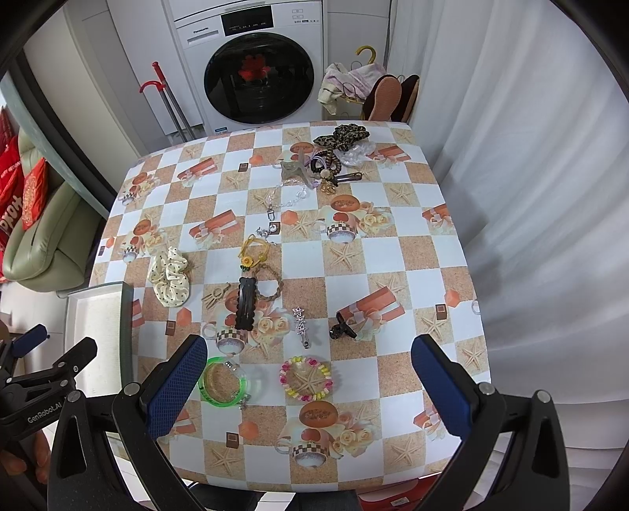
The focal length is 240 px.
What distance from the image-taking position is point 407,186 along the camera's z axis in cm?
44.1

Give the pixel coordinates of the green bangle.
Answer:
(224, 380)

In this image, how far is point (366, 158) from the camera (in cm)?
47.1

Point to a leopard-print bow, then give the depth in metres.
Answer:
(341,136), 0.456 metres

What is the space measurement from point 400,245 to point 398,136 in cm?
30.8

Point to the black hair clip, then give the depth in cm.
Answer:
(247, 304), 35.5 cm

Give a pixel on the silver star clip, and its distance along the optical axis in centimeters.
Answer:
(302, 320), 34.8 centimeters

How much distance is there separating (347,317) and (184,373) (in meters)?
0.29

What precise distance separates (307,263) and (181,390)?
1.030 feet

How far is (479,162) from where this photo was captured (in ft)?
1.47

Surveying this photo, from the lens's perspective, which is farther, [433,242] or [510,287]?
[510,287]

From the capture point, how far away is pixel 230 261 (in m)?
0.39

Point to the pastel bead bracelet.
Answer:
(307,378)

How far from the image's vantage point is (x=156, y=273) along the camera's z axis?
1.126 ft

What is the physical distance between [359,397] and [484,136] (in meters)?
0.61

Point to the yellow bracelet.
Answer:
[254, 249]

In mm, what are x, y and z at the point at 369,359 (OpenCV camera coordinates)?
(87, 130, 322)

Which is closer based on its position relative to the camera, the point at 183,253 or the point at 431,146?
the point at 183,253

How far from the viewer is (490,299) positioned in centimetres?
49.7

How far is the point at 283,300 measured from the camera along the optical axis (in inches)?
14.25

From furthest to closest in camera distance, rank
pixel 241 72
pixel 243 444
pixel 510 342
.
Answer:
pixel 241 72 > pixel 510 342 > pixel 243 444

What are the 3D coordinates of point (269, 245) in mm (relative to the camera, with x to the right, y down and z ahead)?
(-64, -38, 399)

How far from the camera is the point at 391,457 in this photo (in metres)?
0.25
